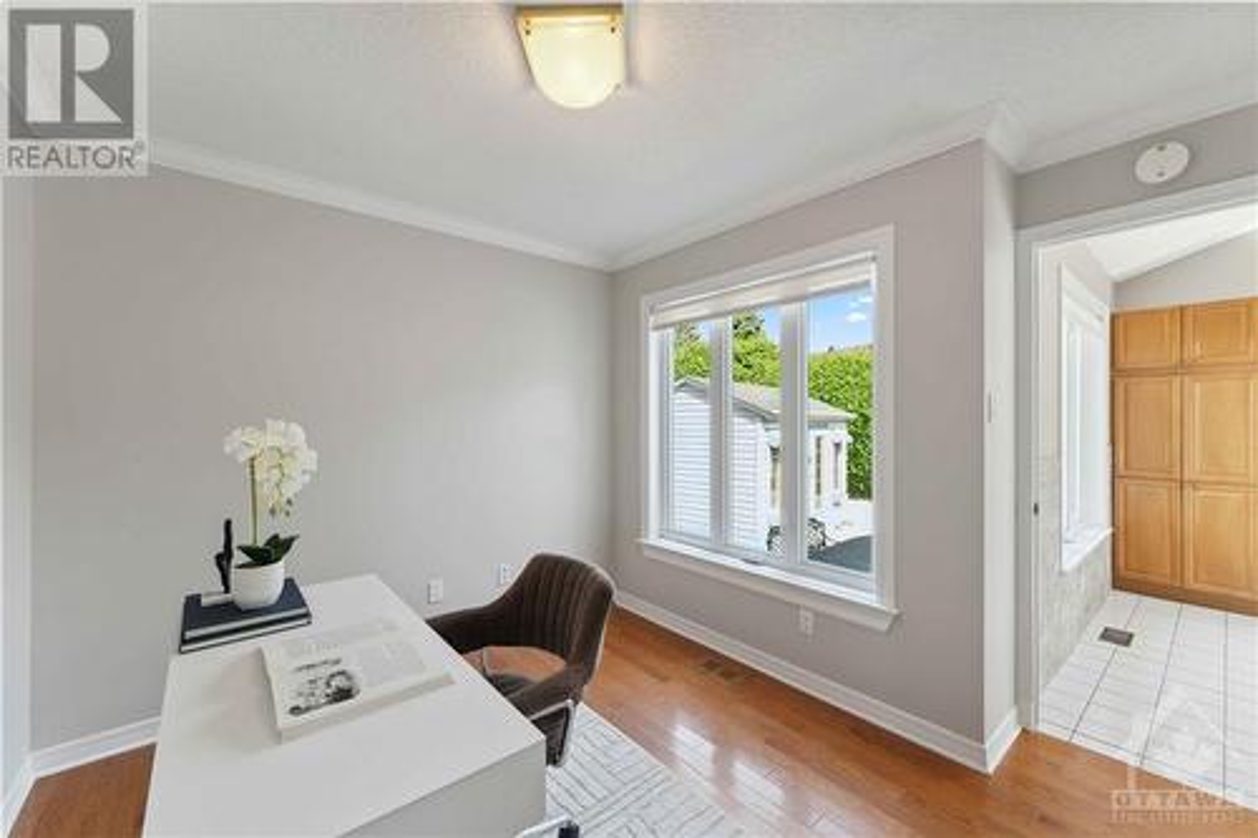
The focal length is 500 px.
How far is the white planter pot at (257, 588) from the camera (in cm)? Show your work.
Opposite edges: (230, 584), (284, 584)
Actual size: about 14.8 cm
Size in pixels = 284 - 230 = 54 px
Distance = focal length * actual size / size in pixels = 500 * 14.8 / 54 = 137.0 cm
